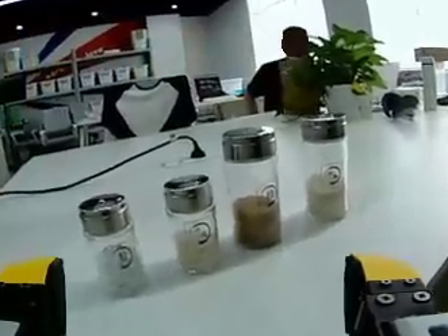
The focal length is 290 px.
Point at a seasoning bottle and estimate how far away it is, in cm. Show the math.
Position in the image: (249, 147)
Edge pixels: (228, 189), (278, 186)
Apparent size = sqrt((278 - 228)^2 + (189 - 186)^2) = 50 px
True size ≈ 5.0 cm
Distance from the camera = focal length * true size / apparent size = 290 * 5.0 / 50 = 29.0 cm
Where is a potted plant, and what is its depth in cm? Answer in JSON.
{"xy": [340, 65], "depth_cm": 96.4}
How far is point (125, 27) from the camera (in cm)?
509.8
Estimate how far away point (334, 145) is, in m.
0.30
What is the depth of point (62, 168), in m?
0.79
